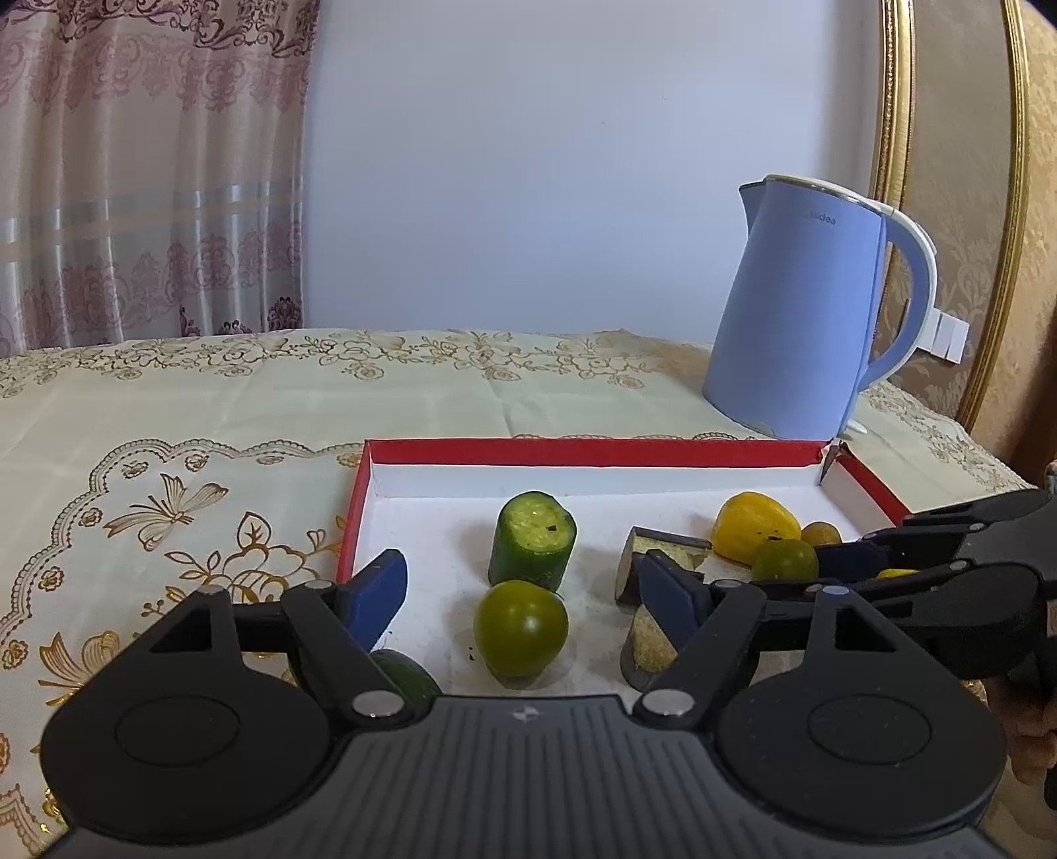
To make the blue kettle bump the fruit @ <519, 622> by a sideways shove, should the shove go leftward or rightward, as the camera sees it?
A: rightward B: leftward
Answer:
B: leftward
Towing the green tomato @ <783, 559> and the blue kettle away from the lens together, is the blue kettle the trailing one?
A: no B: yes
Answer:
A: no
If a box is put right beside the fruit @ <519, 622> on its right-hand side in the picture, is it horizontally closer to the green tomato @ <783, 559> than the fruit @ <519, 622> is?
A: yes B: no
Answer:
A: yes
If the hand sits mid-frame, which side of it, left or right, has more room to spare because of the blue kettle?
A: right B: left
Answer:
B: left
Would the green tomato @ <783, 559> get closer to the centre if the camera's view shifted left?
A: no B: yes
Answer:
A: no
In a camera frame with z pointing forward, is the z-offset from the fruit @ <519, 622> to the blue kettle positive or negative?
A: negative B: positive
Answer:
B: positive
